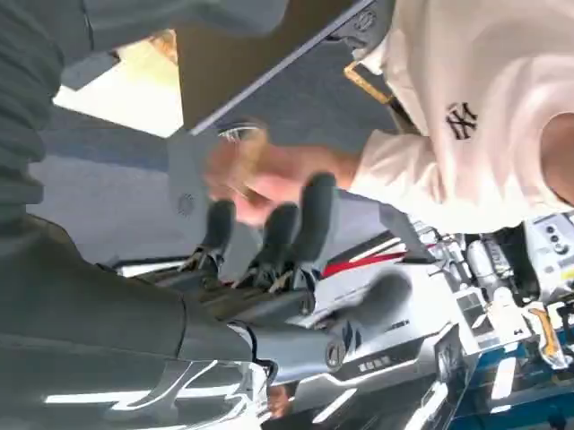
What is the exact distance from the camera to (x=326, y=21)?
0.544 ft

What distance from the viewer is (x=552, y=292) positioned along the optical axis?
5.284 ft

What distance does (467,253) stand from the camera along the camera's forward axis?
1.802 m

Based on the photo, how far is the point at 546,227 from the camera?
1663 mm

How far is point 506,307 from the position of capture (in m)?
1.679

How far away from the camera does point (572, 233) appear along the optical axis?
1628mm

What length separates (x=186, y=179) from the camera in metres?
1.528
